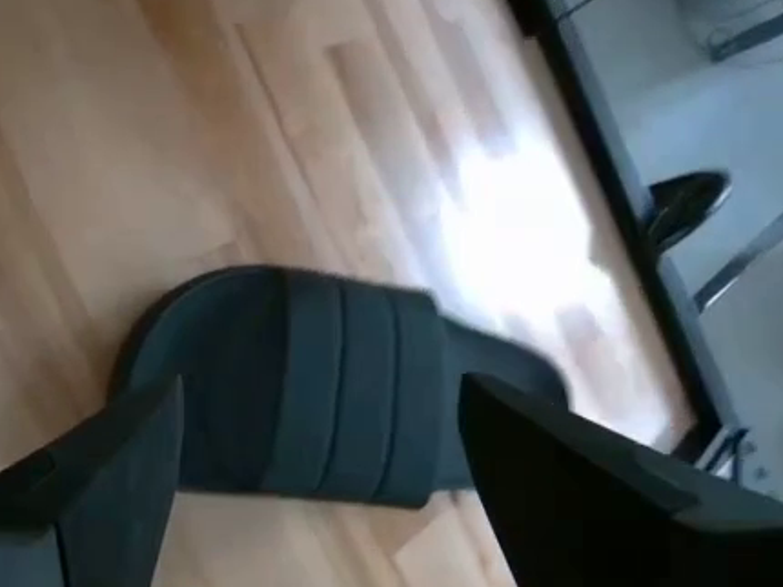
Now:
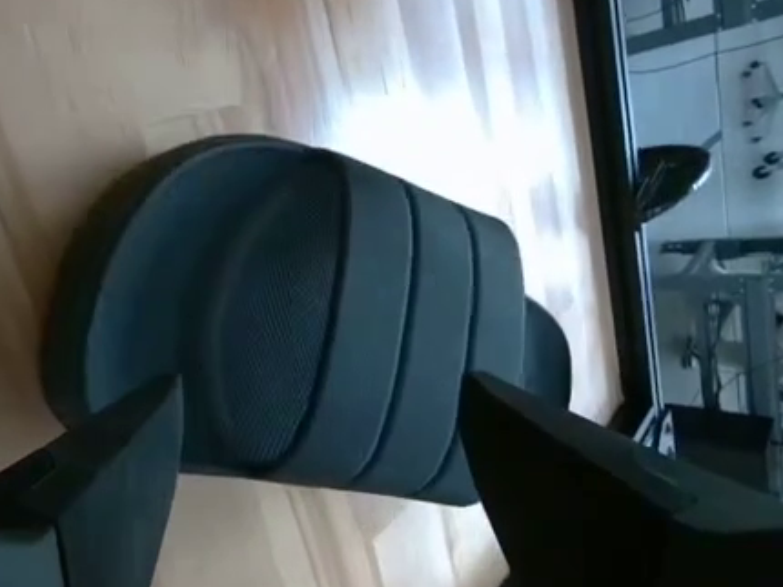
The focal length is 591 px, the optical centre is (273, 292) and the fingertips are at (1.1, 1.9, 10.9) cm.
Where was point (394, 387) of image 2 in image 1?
[334, 421]
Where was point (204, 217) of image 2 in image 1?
[196, 327]
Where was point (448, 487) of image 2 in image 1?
[397, 490]
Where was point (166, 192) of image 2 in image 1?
[170, 315]
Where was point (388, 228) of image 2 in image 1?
[320, 318]
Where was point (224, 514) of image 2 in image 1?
[252, 526]
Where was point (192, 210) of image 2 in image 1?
[188, 324]
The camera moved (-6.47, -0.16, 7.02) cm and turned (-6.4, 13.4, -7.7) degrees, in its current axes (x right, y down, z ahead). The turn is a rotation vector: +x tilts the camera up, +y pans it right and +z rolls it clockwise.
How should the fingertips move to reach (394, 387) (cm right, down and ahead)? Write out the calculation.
In image 1: (334, 421)
Lens distortion: small
Corrected for the turn = (334, 421) rotated by (6.4, -13.4, 7.7) degrees = (182, 351)
Disparity in x = 182 - 394 = -212 px
Pixels from centre = 182 - 273 = -91 px
Depth = (focal length * move right - pixels from centre * move ahead) / disparity = (591 * (-6.47) - (-91) * 7.02) / (-212) = (-3823.77 - (-638.82)) / (-212) = -3184.95 / (-212) = 15.0 cm
Right of the camera = (x - centre x) * depth / focal length = (394 - 273) * 15.0 / 591 = 3.1 cm
Down from the camera = (y - centre y) * depth / focal length = (387 - 292) * 15.0 / 591 = 2.4 cm
Offset = (right, down, depth) - fingertips = (3.1, 2.4, 15.0) - (1.1, 1.9, 10.9) = (2.0, 0.5, 4.1) cm
If I closed now, would that point be between the fingertips? no
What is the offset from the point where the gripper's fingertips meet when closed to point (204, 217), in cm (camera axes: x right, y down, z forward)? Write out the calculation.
In image 1: (196, 327)
Lens distortion: small
Corrected for the turn = (196, 327) rotated by (6.4, -13.4, 7.7) degrees = (49, 240)
Disparity in x = 49 - 204 = -155 px
Pixels from centre = 49 - 273 = -224 px
Depth = (focal length * move right - pixels from centre * move ahead) / disparity = (591 * (-6.47) - (-224) * 7.02) / (-155) = (-3823.77 - (-1572.48)) / (-155) = -2251.29 / (-155) = 14.5 cm
Right of the camera = (x - centre x) * depth / focal length = (204 - 273) * 14.5 / 591 = -1.7 cm
Down from the camera = (y - centre y) * depth / focal length = (217 - 292) * 14.5 / 591 = -1.8 cm
Offset = (right, down, depth) - fingertips = (-1.7, -1.8, 14.5) - (1.1, 1.9, 10.9) = (-2.8, -3.7, 3.6) cm
If I closed now, would that point be between the fingertips? no
